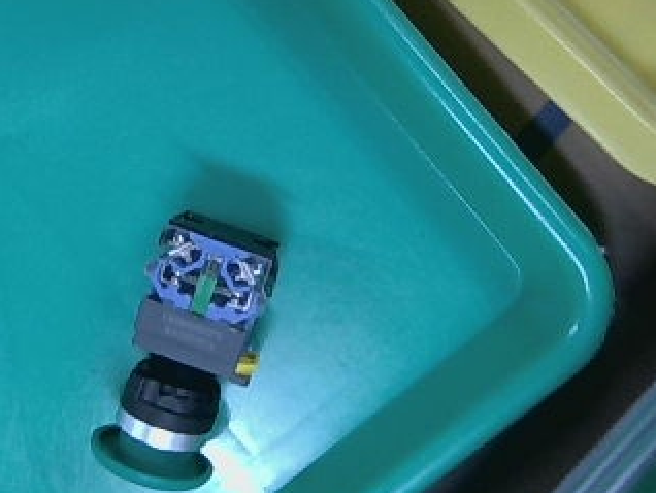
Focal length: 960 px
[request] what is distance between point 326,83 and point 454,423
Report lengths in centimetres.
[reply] 10.9 cm or so.
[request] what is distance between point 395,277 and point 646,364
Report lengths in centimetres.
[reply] 8.3 cm or so.
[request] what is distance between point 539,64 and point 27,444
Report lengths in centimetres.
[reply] 20.3 cm or so.
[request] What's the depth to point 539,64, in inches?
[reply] 10.3 in, roughly.
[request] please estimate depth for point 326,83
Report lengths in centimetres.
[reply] 29.2 cm from the camera.
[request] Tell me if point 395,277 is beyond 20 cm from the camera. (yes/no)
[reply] yes
